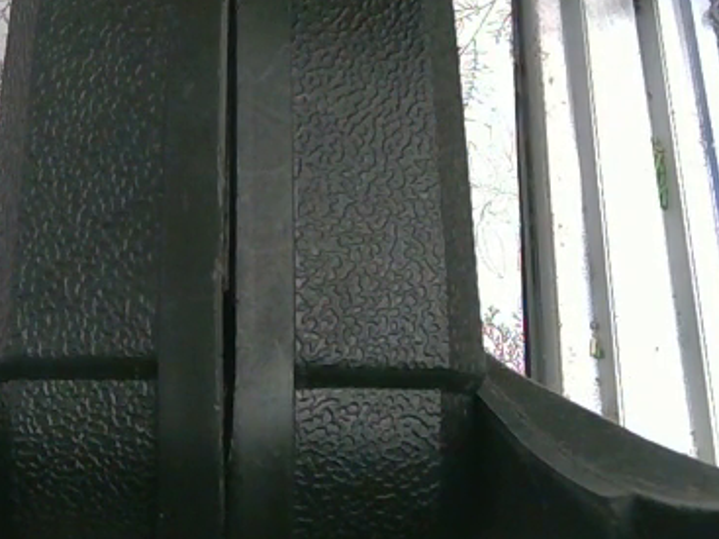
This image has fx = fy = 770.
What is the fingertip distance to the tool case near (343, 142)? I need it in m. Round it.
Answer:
~0.06 m
